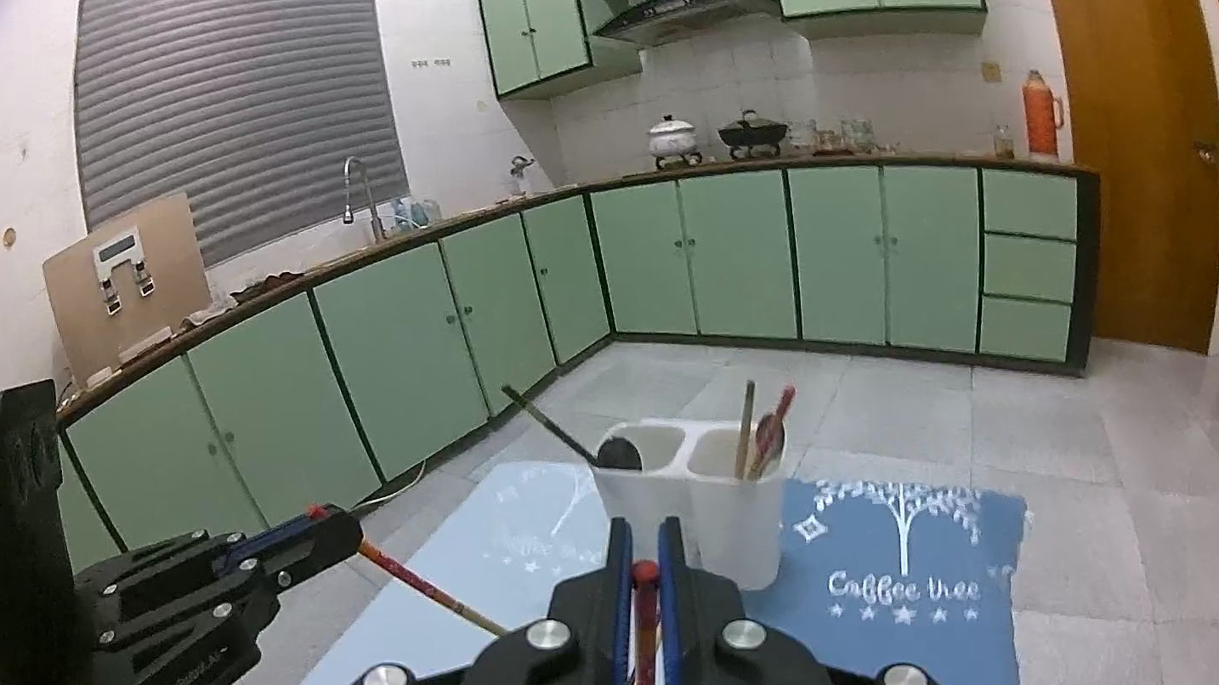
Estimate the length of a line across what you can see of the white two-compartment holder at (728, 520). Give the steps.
Actual size ~ 13.9 cm
Edges: (603, 499), (780, 508)
Size in pixels = sqrt((780 - 603)**2 + (508 - 499)**2) = 177 px
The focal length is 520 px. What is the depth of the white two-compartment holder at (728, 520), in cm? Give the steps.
Depth = focal length * actual size / size in pixels = 520 * 13.9 / 177 = 40.8 cm
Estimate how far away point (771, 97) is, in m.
2.080
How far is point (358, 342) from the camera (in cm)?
143.9
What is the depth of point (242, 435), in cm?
114.7
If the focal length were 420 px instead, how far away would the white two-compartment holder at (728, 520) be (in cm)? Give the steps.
Depth = focal length * actual size / size in pixels = 420 * 13.9 / 177 = 33.0 cm
